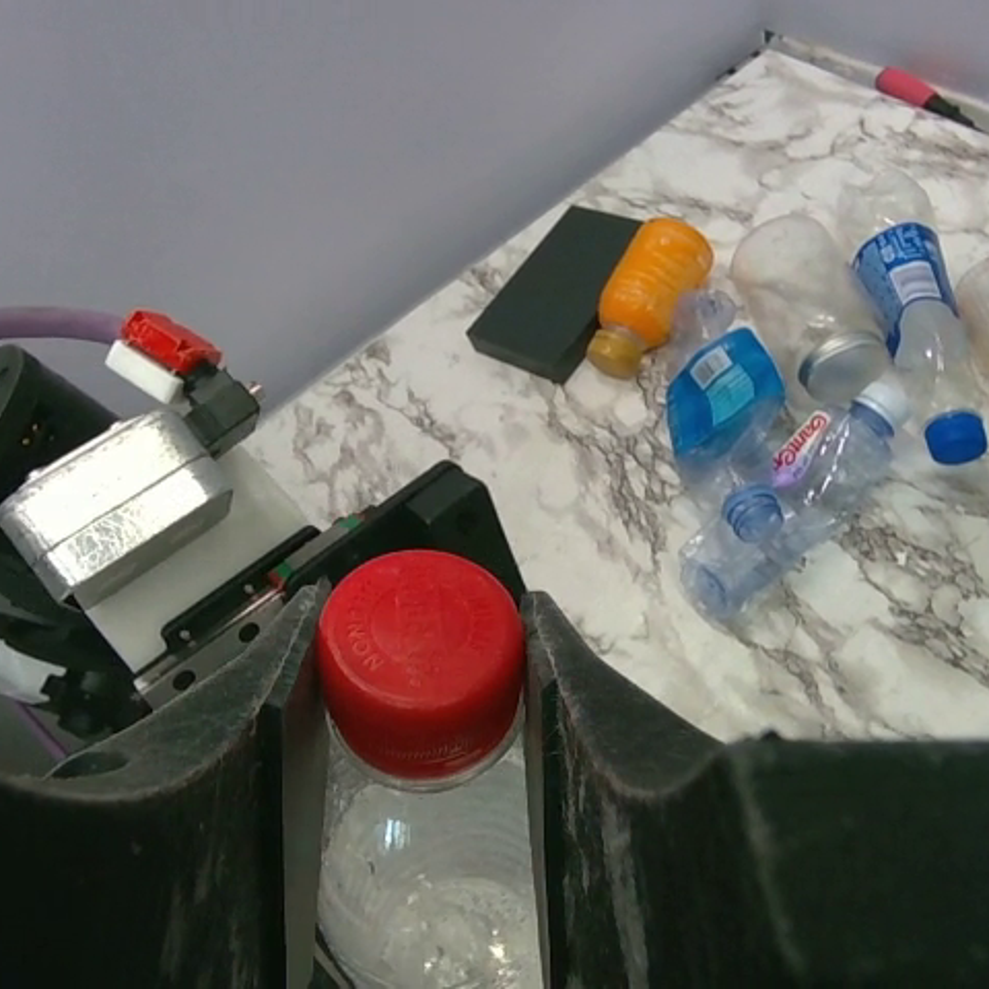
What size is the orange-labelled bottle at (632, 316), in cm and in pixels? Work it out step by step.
Physical size ≈ 12.2 cm
Edges: (600, 367), (690, 226)
Apparent size = √((690 − 600)² + (367 − 226)²) = 167 px
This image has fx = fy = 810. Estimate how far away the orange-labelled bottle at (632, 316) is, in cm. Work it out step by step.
Depth = focal length × physical size ÷ apparent size = 810 × 12.2 ÷ 167 = 59.2 cm
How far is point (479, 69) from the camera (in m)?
0.70
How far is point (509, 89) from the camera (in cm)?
72.9
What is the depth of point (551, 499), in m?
0.60
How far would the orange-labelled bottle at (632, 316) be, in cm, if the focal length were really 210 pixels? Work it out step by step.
Depth = focal length × physical size ÷ apparent size = 210 × 12.2 ÷ 167 = 15.3 cm
